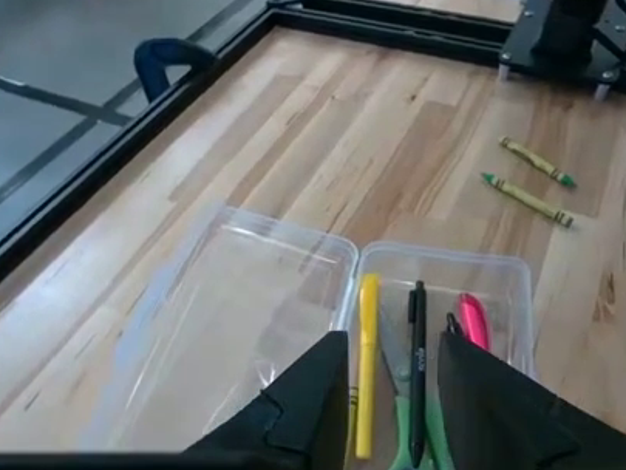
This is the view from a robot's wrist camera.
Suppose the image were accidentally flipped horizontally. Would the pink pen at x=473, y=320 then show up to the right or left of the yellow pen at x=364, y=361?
Left
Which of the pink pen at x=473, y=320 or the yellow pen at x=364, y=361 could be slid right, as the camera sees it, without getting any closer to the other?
The pink pen
